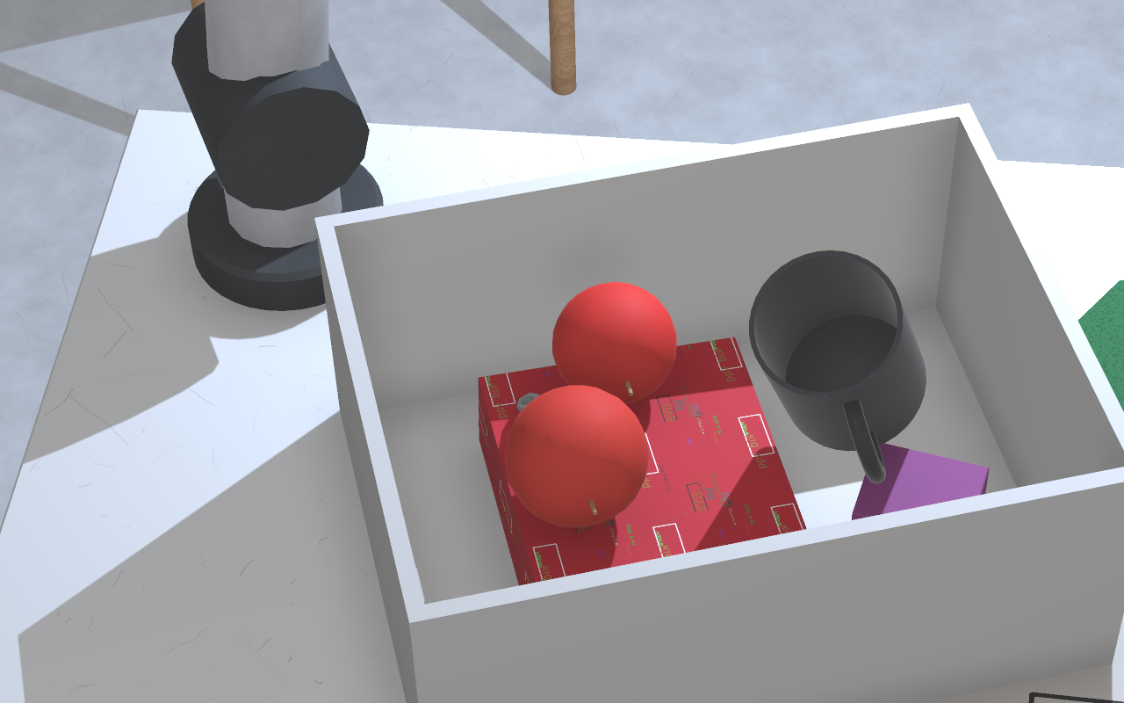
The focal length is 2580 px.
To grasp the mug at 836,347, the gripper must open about 8 cm.
